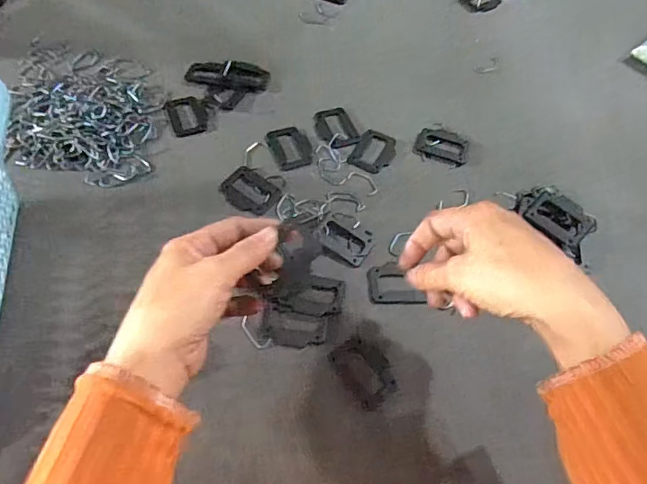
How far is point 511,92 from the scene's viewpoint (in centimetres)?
56.8

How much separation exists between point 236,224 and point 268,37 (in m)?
0.354

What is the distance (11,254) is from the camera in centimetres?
41.9

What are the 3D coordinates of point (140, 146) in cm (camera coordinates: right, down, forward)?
(-18.0, -9.4, 49.5)

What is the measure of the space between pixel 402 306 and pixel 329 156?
176mm

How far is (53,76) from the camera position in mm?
545

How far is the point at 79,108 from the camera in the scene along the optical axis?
50.9cm

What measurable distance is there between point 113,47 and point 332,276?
0.394 m

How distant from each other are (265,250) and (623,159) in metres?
0.403

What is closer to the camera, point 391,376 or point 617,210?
point 391,376

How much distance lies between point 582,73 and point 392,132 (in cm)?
25.0

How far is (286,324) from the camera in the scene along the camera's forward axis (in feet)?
1.300

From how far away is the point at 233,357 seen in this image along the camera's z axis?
383 millimetres

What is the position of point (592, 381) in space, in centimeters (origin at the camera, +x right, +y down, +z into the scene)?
(13.2, 6.9, 24.7)

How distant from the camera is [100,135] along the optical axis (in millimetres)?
491

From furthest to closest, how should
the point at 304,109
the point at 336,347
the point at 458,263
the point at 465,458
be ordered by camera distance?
the point at 304,109 > the point at 336,347 > the point at 465,458 > the point at 458,263

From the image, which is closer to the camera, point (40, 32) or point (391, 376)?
point (391, 376)

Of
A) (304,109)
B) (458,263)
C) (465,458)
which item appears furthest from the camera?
(304,109)

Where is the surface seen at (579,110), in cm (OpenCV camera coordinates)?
(28.1, -14.5, 55.3)

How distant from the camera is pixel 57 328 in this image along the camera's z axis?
38.3cm

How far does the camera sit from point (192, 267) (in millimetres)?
289

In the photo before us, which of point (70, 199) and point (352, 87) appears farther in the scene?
point (352, 87)

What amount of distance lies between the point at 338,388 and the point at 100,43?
48.4 cm
